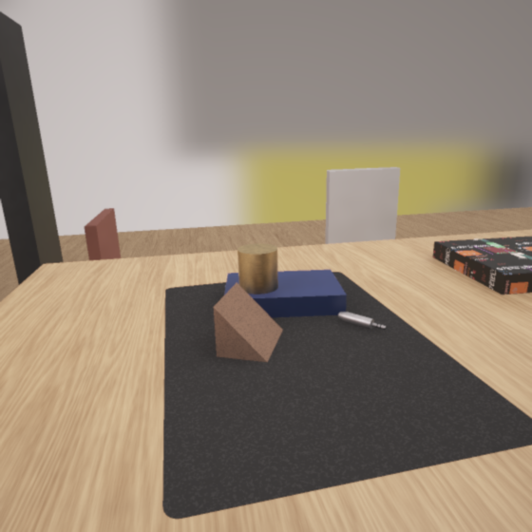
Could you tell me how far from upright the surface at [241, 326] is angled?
44 degrees
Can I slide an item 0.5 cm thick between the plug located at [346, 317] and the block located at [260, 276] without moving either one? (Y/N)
Y
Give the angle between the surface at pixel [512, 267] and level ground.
0 degrees
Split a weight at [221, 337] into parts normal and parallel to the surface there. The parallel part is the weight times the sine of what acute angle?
90 degrees
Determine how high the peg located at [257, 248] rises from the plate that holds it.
4.4 cm
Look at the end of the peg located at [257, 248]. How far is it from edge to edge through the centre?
4.3 cm
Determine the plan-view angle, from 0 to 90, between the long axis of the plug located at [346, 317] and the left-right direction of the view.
40 degrees
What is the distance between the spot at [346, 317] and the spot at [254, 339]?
10.7 cm
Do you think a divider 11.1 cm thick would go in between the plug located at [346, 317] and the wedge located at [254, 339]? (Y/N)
N
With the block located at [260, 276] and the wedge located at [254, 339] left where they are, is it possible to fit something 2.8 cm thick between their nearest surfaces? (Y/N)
N
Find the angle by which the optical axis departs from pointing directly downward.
73 degrees
